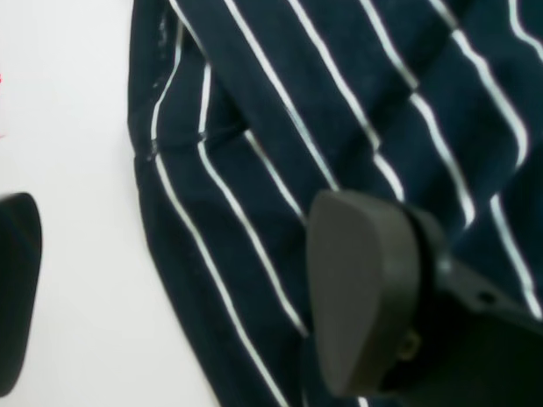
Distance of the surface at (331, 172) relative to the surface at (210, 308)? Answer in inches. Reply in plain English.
Straight-line distance, the surface at (210, 308) to the surface at (331, 172): 3.6 inches.
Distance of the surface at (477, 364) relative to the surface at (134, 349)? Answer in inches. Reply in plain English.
Straight-line distance, the surface at (134, 349) to the surface at (477, 364): 8.2 inches.
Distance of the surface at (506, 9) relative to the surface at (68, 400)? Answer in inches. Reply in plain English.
Straight-line distance, the surface at (68, 400) to the surface at (506, 9): 11.7 inches.
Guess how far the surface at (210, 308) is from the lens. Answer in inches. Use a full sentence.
The image puts the surface at (210, 308) at a depth of 9.7 inches.
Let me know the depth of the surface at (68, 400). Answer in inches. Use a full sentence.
The z-distance from the camera to the surface at (68, 400) is 9.6 inches.
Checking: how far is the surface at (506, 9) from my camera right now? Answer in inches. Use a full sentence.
The range from the camera to the surface at (506, 9) is 10.0 inches.
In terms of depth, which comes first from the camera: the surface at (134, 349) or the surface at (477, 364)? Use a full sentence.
Depth-wise, of the surface at (134, 349) and the surface at (477, 364), the nearer is the surface at (477, 364).
